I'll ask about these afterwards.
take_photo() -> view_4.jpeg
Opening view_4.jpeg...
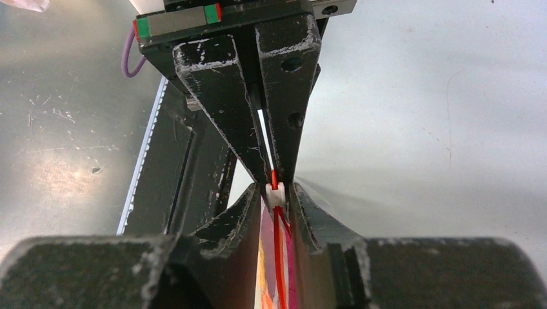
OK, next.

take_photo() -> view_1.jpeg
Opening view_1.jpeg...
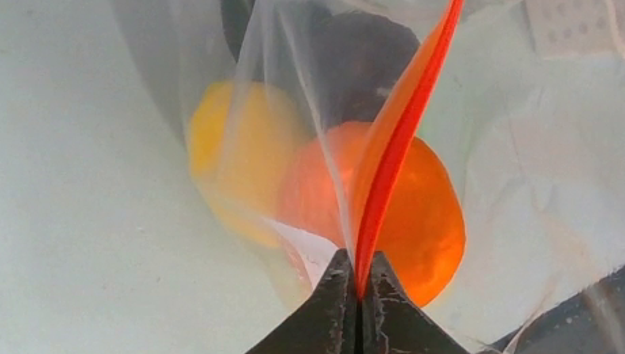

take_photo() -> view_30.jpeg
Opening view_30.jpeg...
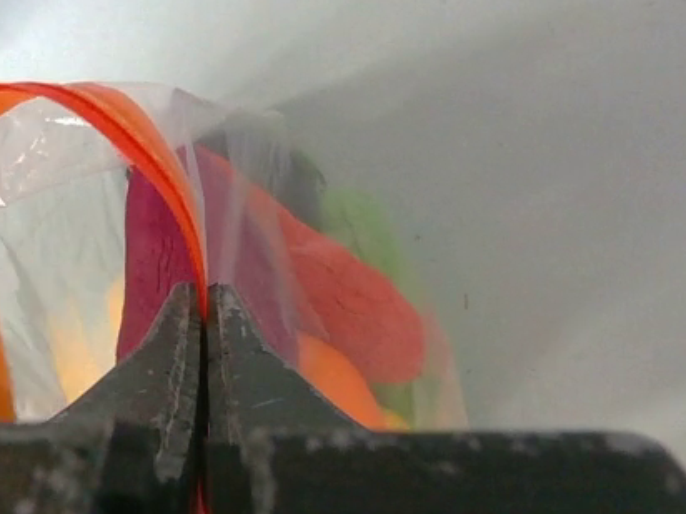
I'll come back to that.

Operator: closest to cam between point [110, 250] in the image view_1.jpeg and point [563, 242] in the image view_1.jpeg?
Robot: Point [110, 250] in the image view_1.jpeg
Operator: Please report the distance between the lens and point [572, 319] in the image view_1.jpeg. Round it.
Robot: 43 cm
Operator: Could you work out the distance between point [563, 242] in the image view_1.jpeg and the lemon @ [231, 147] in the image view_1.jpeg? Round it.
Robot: 27 cm
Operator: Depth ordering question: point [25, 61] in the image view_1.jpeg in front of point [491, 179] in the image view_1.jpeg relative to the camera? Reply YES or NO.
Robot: YES
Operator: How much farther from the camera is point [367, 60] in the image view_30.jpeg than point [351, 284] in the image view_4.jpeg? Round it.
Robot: 33 cm
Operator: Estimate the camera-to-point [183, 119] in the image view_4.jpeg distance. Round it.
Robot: 42 cm
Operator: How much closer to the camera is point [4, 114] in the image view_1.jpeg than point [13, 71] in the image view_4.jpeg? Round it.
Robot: 13 cm
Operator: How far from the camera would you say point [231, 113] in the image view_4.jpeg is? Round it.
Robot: 11 cm
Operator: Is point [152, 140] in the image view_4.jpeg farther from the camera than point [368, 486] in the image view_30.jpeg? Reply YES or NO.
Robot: YES
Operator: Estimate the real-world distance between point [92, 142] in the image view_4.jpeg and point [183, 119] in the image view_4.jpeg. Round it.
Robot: 14 cm
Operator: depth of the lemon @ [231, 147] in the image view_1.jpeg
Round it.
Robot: 29 cm
